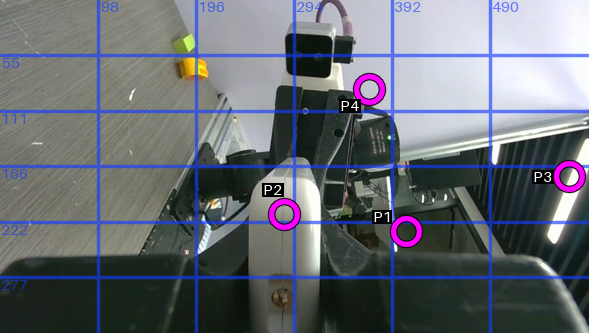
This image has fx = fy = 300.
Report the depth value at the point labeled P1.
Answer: 4.41 m
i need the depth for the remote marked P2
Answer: 0.07 m
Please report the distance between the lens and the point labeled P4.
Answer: 0.76 m
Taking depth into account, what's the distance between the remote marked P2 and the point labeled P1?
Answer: 4.74 m
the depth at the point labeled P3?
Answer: 2.58 m
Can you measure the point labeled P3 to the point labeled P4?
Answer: 2.86 m
